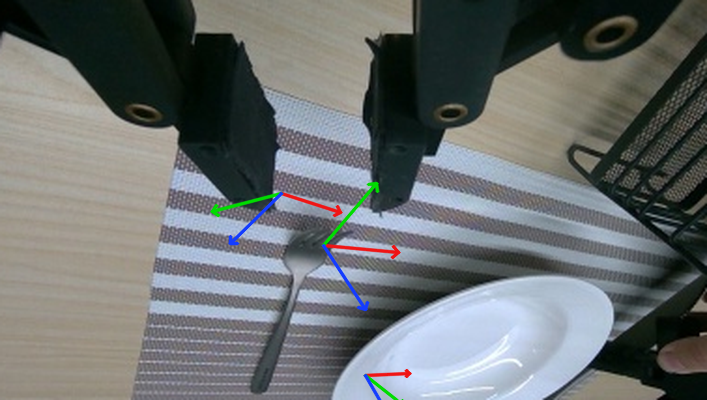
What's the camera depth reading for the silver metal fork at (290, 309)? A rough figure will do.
25 cm.

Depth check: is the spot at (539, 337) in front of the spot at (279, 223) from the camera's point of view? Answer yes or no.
No.

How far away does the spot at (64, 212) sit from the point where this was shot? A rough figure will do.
18 cm.

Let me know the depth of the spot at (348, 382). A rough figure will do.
26 cm.

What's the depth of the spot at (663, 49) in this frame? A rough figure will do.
20 cm.

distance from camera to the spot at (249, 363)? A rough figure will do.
29 cm.

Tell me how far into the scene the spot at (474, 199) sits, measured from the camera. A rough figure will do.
23 cm.

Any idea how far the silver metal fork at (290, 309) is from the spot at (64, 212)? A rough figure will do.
13 cm.

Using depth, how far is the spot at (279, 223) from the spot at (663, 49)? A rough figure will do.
21 cm.

